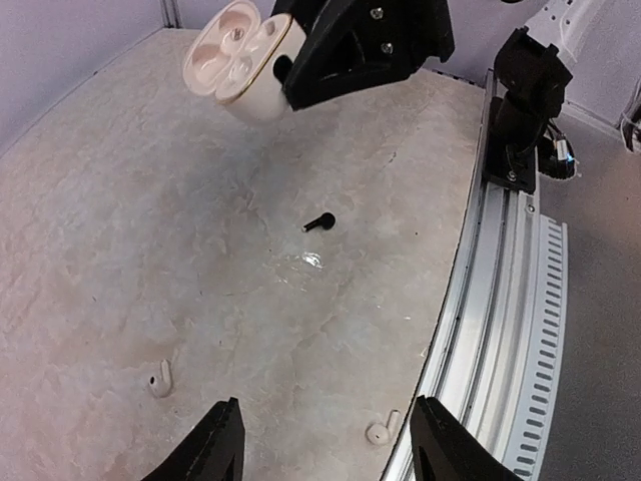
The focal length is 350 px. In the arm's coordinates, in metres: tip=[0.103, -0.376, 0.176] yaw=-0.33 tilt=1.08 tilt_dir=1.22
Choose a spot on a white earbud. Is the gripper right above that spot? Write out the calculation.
White earbud: at (379, 435)
Going straight down, the gripper lands at: (315, 444)
Error right in the picture: about 0.048 m
Error up in the picture: about 0.006 m
Picture right, in the arm's axes = (cos(yaw), sin(yaw)) = (cos(-0.33), sin(-0.33)) = (0.946, -0.324)
Picture up, in the arm's axes = (-sin(yaw), cos(yaw)) = (0.324, 0.946)
Move = error right * picture right + error up * picture up = 0.048 * (0.946, -0.324) + 0.006 * (0.324, 0.946) = (0.047, -0.010) m
New position = tip + move = (0.103, -0.376) + (0.047, -0.010) = (0.150, -0.386) m
Length of the move = sqrt(0.047^2 + (-0.010)^2) = 0.048 m
Lined up (within 0.02 m)? 0.048 >= 0.02, so no
